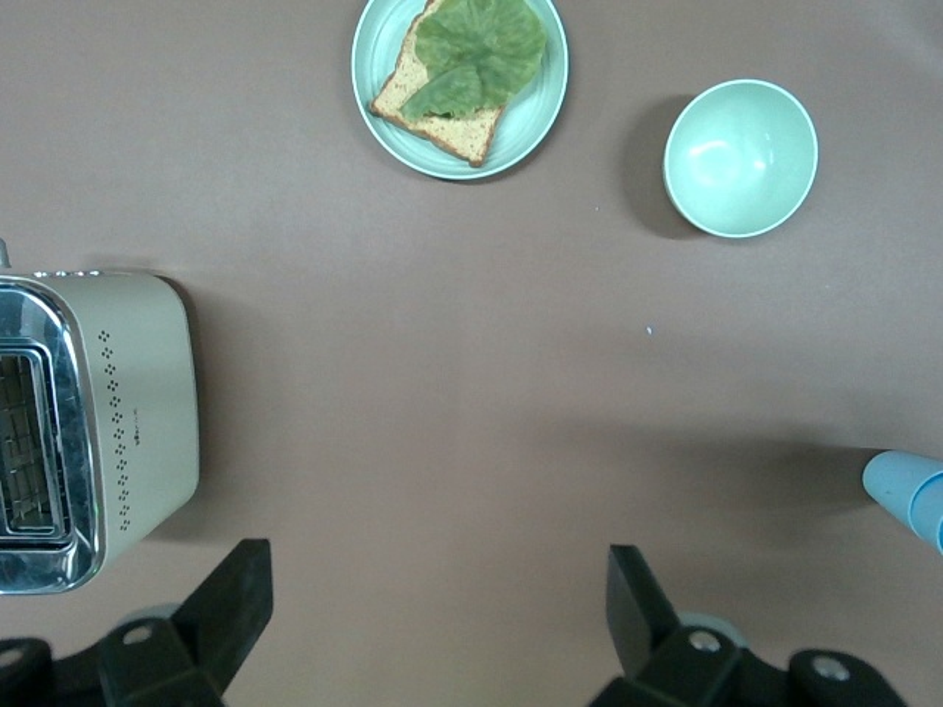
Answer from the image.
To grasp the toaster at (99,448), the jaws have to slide left.
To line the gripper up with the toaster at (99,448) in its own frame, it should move 11.0 in left and 1.2 in down.
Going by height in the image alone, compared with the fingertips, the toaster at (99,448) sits higher.
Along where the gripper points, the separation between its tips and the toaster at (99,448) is 10.6 in.
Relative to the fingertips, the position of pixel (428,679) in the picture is lower.
